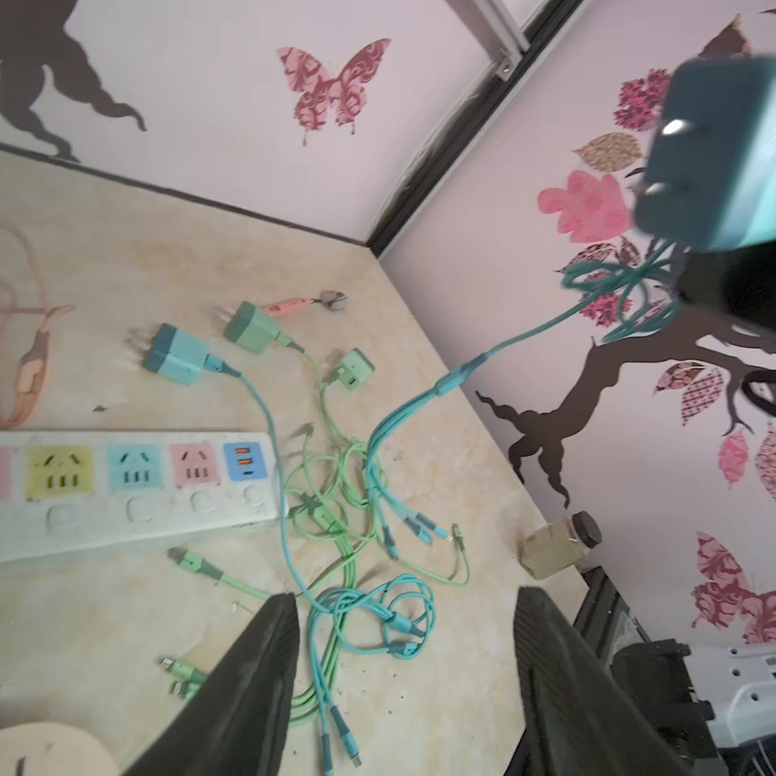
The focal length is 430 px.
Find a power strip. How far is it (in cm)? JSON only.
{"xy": [15, 494], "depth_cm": 25.4}
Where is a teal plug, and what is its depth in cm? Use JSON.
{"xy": [251, 330], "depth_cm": 47.3}
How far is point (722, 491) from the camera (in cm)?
67.1
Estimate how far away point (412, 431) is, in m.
0.622
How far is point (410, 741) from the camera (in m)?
0.357
